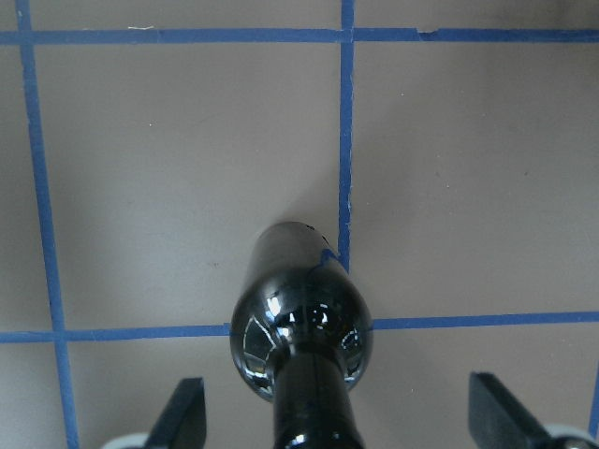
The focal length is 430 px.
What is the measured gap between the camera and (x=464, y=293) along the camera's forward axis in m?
0.377

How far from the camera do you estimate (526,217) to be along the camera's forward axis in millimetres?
367

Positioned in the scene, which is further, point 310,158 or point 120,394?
point 120,394

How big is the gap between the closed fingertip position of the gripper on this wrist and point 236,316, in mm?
71

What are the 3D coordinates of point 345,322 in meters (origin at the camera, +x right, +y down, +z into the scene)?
(0.019, 0.047, 0.202)

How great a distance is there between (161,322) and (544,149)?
35.1cm

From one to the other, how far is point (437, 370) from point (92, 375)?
304mm

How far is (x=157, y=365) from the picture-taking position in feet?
1.226

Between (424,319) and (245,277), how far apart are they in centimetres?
16.0

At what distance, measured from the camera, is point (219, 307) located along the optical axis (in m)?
0.367

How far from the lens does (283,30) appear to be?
0.328 m

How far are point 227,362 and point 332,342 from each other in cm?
21.3

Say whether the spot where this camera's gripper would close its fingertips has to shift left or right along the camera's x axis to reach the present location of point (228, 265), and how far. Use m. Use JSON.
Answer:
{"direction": "left", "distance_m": 0.074}

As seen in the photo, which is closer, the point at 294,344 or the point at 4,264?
the point at 294,344

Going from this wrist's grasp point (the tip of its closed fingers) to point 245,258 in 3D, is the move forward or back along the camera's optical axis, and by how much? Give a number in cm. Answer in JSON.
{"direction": "forward", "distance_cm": 20.1}

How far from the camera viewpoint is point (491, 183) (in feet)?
1.181

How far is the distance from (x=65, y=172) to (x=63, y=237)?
2.07 inches

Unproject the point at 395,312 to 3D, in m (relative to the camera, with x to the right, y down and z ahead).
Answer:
(0.079, 0.080, 0.377)

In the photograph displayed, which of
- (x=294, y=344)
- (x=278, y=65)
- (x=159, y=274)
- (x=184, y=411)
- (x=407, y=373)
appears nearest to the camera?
(x=184, y=411)

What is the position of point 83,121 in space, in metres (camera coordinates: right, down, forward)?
(-0.170, -0.078, 0.332)

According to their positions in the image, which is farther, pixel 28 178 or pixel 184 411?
pixel 28 178

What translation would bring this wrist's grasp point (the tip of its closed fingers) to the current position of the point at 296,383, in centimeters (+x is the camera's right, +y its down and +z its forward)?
(-1.4, 0.0, 0.1)

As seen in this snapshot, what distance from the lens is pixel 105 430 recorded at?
0.383m

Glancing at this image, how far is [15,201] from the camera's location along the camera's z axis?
0.341 meters

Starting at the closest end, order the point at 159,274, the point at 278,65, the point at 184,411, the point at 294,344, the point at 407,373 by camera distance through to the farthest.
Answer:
1. the point at 184,411
2. the point at 294,344
3. the point at 278,65
4. the point at 159,274
5. the point at 407,373

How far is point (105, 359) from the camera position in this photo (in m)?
0.370

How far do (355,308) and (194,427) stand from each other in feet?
0.332
